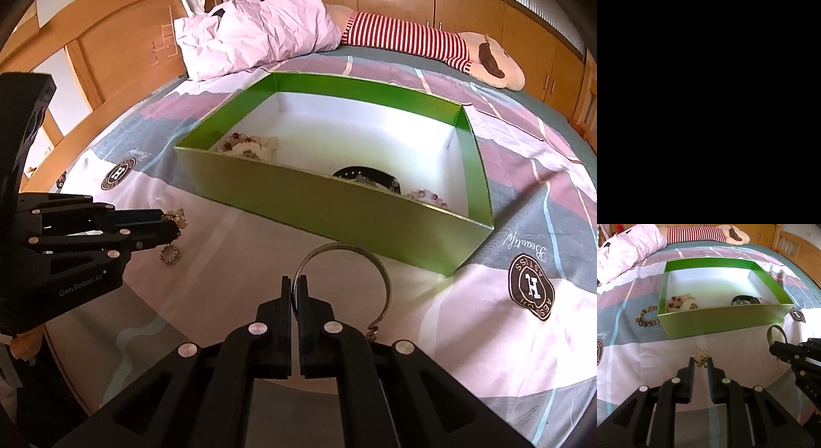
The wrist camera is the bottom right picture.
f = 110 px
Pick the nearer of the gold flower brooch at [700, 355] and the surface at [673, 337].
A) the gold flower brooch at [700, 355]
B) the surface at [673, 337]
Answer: A
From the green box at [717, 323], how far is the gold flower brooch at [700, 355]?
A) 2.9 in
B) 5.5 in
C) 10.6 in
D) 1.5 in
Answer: A
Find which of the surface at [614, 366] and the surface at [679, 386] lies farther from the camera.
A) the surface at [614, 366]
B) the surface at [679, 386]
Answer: A
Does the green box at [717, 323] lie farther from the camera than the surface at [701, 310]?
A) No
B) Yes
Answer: B
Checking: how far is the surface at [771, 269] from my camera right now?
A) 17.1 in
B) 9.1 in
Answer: A
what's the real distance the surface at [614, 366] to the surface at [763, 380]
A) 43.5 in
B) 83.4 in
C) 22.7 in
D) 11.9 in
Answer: D
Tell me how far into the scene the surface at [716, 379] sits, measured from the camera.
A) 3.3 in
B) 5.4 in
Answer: A
